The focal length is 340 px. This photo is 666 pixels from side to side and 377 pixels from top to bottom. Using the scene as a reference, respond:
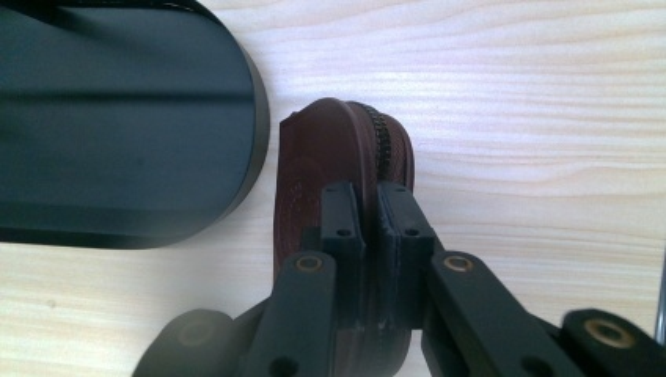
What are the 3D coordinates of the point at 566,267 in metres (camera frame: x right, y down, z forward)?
(0.146, 0.050, 0.212)

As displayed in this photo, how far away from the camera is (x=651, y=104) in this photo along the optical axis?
20.1 centimetres

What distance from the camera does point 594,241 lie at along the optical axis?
0.21 metres

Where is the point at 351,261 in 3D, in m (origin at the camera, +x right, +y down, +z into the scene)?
(0.004, 0.016, 0.077)

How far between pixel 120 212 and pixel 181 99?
0.09 meters

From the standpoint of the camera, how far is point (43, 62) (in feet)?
0.72

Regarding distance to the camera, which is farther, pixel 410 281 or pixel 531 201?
pixel 531 201

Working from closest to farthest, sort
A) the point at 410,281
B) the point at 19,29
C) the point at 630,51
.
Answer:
the point at 410,281 < the point at 630,51 < the point at 19,29

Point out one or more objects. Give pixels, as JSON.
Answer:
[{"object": "brown zipped pouch", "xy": [327, 157]}]

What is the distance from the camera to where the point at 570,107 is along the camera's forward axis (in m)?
0.20

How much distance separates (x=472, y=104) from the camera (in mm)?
207

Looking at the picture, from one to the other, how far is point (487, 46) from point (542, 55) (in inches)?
1.30

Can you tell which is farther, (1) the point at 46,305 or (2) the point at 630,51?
(1) the point at 46,305

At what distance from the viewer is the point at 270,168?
0.22m

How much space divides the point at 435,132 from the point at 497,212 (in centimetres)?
6.3

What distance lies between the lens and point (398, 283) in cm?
7.8

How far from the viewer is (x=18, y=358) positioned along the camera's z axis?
23.9cm
